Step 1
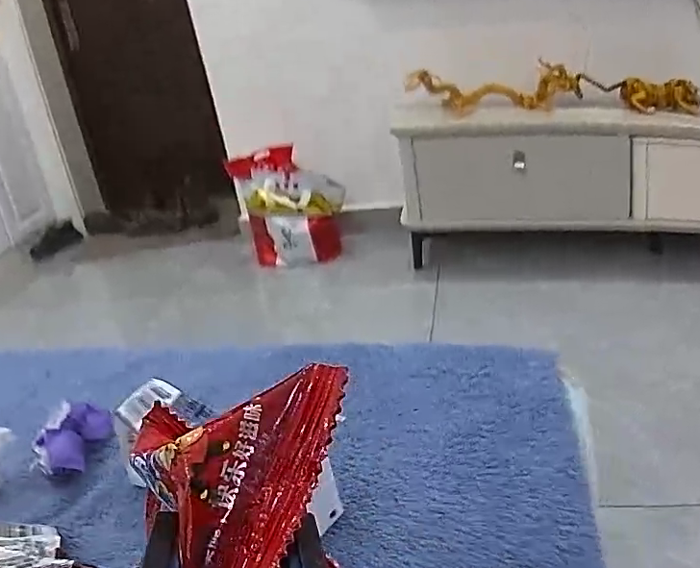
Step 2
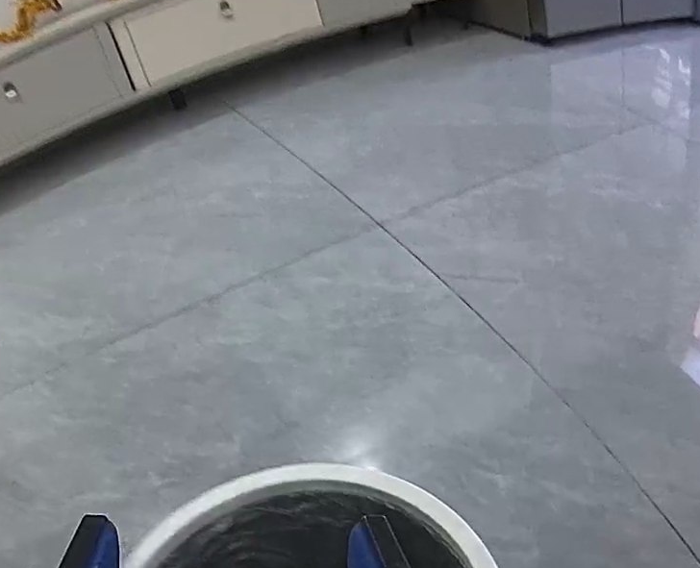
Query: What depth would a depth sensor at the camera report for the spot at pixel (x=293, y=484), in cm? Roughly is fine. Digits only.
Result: 36
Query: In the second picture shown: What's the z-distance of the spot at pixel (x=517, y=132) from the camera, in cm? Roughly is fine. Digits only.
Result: 127
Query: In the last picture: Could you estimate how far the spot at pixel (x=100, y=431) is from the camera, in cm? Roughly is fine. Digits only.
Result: 76
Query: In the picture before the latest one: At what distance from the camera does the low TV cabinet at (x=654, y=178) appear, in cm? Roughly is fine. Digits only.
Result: 143
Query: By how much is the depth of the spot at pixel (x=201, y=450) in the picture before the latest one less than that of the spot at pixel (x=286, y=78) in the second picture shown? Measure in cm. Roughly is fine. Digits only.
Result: 166
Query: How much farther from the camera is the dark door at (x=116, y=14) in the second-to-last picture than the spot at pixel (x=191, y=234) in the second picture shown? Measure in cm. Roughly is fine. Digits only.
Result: 127
